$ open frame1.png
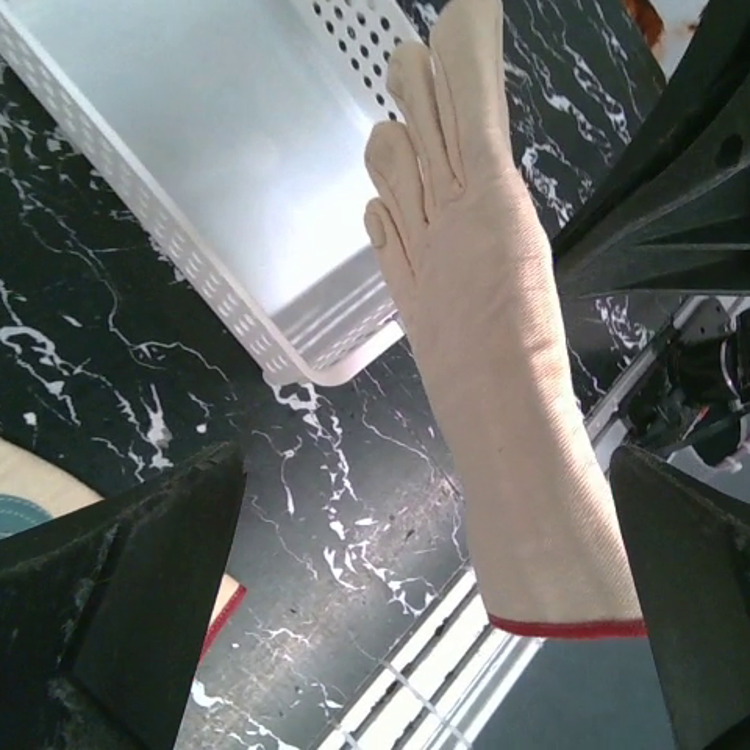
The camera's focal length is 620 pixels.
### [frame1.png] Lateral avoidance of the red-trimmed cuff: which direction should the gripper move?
left

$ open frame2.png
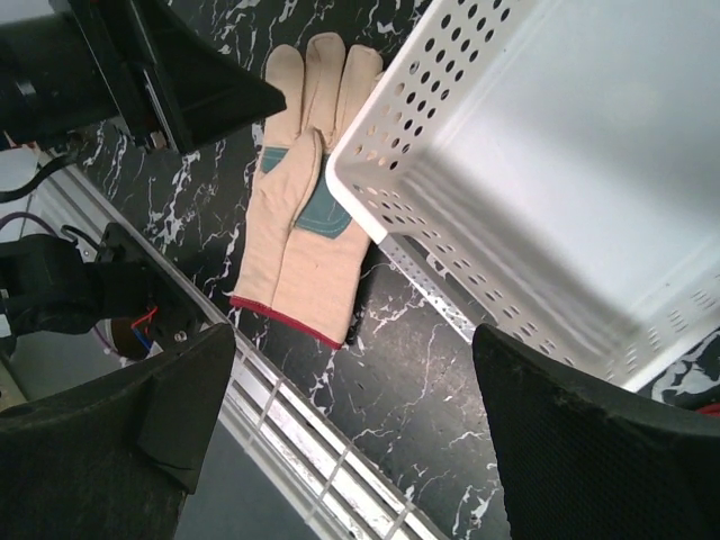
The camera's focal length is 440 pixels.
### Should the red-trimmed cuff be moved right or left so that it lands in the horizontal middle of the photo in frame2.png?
right

